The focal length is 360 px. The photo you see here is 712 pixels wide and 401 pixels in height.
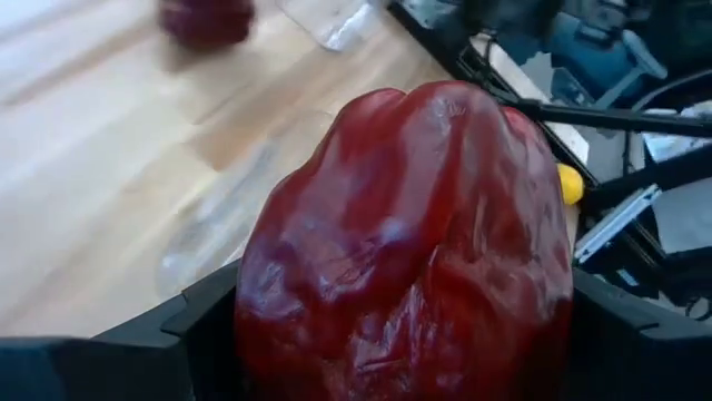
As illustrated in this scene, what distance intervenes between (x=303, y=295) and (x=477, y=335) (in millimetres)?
32

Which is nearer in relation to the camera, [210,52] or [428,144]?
[428,144]

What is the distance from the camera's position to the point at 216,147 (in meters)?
0.329

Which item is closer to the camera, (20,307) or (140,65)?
(20,307)

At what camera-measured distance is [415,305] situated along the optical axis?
0.064 metres

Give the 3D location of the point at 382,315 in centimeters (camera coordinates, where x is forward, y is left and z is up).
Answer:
(6.4, -0.4, -2.0)

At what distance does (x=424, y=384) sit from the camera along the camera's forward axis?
0.061m

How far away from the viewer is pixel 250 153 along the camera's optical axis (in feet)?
1.129

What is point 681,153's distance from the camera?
0.503 m

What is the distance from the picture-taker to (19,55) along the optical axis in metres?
0.275

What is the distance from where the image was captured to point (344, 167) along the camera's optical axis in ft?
0.248

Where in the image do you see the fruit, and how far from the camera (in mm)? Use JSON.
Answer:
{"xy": [413, 245], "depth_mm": 65}

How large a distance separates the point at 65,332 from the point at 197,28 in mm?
260

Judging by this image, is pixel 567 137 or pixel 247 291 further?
pixel 567 137

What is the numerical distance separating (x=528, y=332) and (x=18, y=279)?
30.3 cm

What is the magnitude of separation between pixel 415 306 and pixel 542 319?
25 millimetres

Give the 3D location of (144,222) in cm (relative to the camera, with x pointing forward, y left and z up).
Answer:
(27.9, 16.7, -1.5)

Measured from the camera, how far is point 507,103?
0.555 metres
